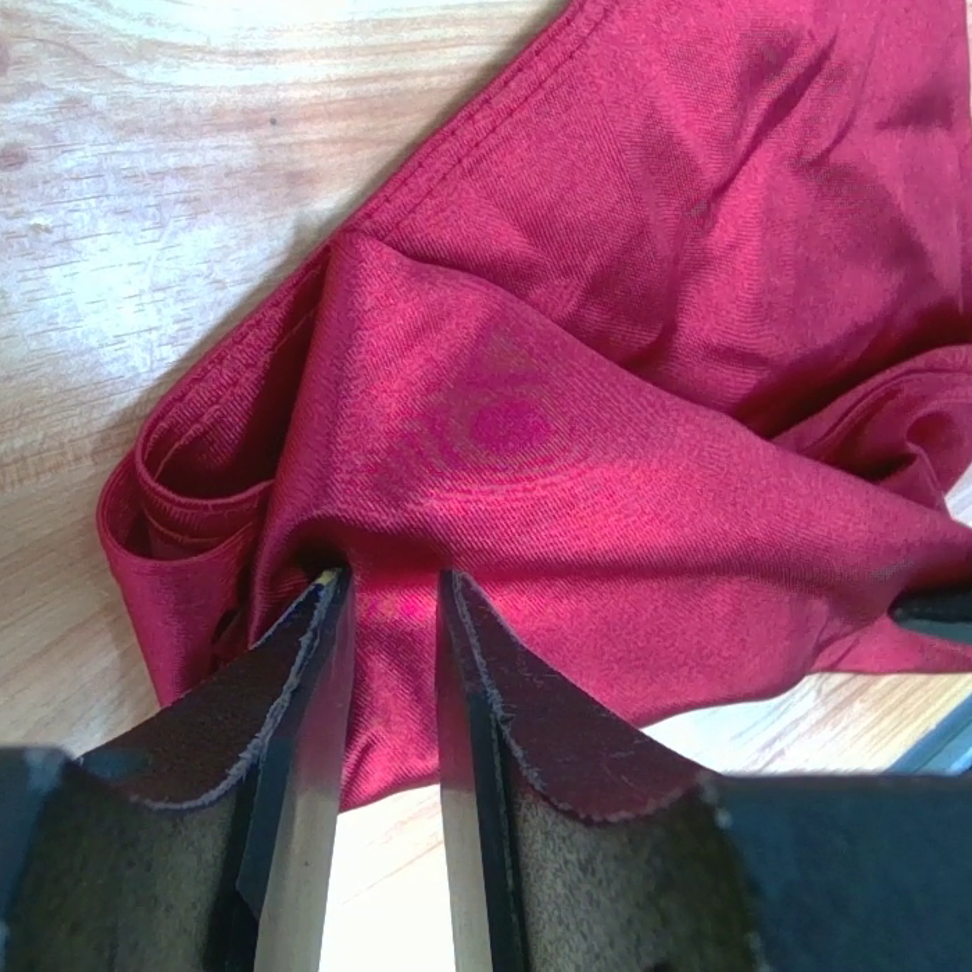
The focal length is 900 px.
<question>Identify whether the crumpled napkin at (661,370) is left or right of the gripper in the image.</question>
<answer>Looks like right.</answer>
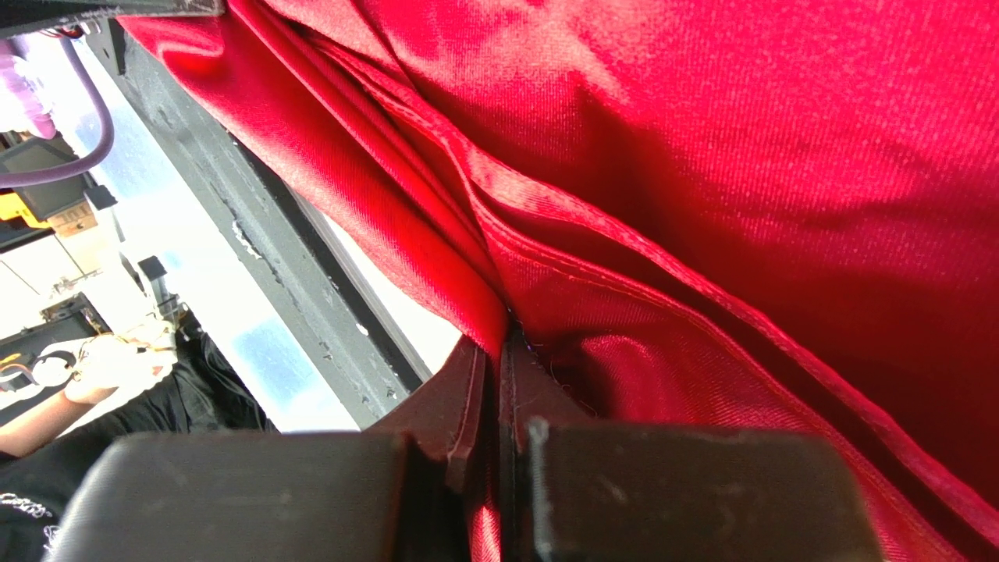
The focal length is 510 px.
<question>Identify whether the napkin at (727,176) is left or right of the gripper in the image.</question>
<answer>Looks like right.</answer>
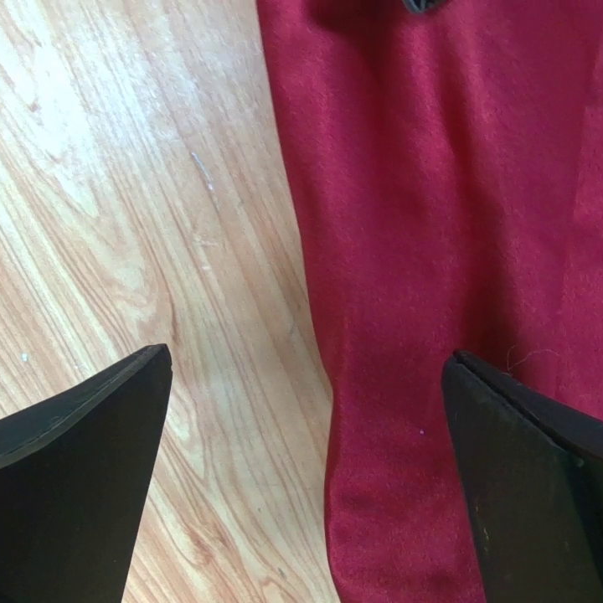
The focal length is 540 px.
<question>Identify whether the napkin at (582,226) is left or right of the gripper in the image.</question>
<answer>Looks like right.</answer>
